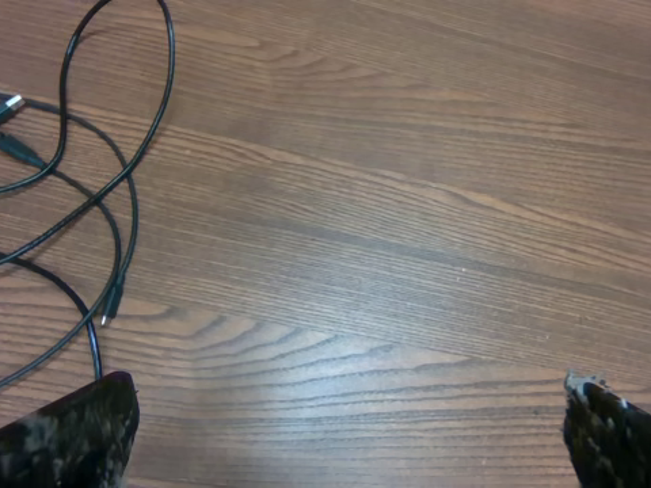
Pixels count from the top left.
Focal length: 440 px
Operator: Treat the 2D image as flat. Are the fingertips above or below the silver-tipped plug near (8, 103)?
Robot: Below
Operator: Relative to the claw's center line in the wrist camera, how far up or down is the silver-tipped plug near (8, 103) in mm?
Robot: Up by 18 mm
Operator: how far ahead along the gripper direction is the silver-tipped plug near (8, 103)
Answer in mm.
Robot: 305 mm
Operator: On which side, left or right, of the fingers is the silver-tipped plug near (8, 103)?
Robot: Left
